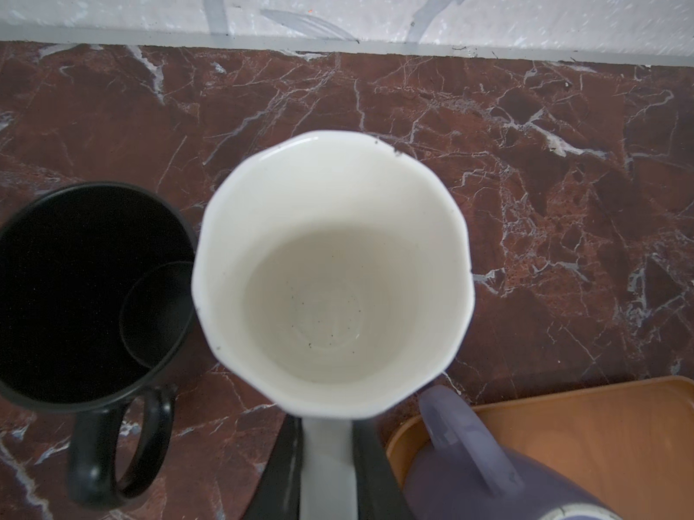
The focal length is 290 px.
black mug in view: YES
the surface at column 22, row 395 depth from viewpoint: 9.1 cm
